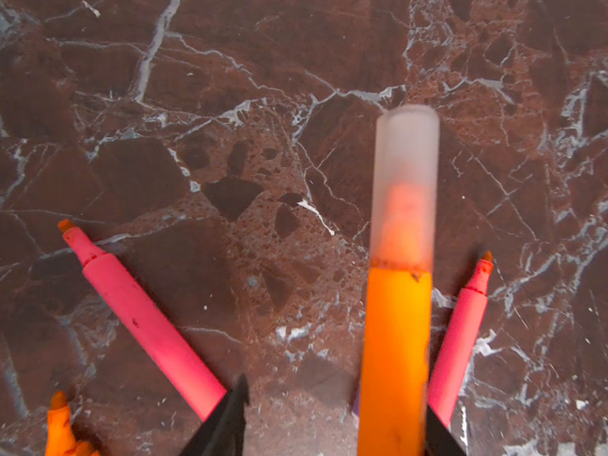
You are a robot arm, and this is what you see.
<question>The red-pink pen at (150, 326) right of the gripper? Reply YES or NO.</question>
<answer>NO.</answer>
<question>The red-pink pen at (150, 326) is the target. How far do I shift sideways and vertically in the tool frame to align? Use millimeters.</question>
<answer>82 to the left, then 21 down</answer>
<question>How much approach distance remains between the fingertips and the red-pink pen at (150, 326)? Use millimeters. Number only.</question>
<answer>56</answer>
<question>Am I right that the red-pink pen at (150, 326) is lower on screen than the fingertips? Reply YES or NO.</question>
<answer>NO.</answer>
